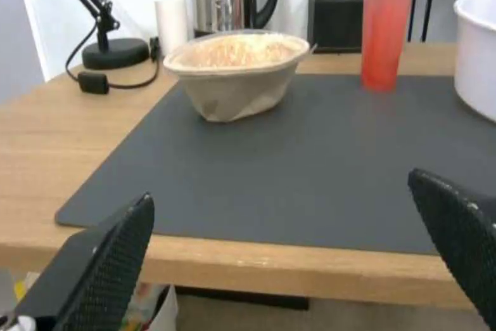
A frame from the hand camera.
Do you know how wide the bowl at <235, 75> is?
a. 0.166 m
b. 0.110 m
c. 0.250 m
a
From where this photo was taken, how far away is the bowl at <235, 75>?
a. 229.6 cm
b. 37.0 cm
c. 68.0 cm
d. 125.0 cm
b
